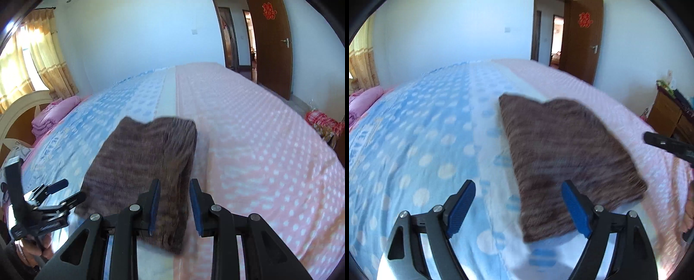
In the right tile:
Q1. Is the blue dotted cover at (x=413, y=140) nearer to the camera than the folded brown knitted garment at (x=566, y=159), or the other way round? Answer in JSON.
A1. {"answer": "folded brown knitted garment"}

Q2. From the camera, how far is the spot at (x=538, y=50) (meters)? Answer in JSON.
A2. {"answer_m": 3.120}

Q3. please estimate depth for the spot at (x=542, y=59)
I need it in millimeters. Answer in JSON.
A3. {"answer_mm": 3376}

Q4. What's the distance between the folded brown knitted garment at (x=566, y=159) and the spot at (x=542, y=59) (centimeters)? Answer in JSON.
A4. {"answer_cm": 427.5}

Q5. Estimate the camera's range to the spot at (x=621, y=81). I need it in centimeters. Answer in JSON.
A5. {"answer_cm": 132.0}

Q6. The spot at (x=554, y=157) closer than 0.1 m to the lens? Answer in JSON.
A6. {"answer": false}

